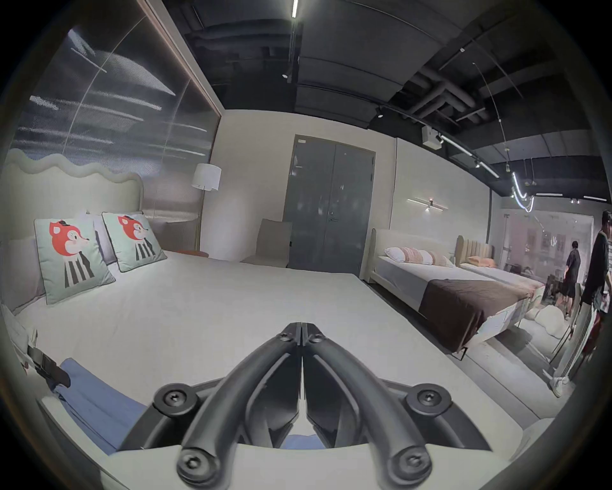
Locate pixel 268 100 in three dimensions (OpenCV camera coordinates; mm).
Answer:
(-662, -2589, 2496)

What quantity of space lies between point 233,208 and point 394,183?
9.318ft

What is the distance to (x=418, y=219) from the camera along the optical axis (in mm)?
3073

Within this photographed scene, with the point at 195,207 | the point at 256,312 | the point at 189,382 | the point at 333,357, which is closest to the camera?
the point at 333,357

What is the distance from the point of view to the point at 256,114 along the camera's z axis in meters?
2.525

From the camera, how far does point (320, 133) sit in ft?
8.866

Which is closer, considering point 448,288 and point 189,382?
point 189,382

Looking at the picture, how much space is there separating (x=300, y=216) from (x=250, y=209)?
80.0cm

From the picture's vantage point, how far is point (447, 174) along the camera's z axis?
9.956ft

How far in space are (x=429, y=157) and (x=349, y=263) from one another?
112.39 inches

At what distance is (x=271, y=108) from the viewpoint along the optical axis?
2.536 metres

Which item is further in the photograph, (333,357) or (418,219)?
(418,219)

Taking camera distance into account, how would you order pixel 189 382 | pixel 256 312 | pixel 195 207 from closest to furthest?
pixel 189 382
pixel 256 312
pixel 195 207

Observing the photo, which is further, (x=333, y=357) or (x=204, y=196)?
(x=204, y=196)

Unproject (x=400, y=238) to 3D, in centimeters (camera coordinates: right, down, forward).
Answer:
(162.8, -12.5, 287.3)

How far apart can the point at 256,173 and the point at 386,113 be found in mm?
2833

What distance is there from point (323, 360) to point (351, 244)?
3071 mm

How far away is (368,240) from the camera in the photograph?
120.32 inches

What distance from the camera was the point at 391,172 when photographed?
9.635ft

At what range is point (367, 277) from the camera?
301.0 cm

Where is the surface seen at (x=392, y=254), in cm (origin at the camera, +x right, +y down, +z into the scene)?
(134.5, 12.5, 260.9)

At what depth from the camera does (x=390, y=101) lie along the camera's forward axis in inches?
101.12

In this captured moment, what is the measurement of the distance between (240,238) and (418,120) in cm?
347.0
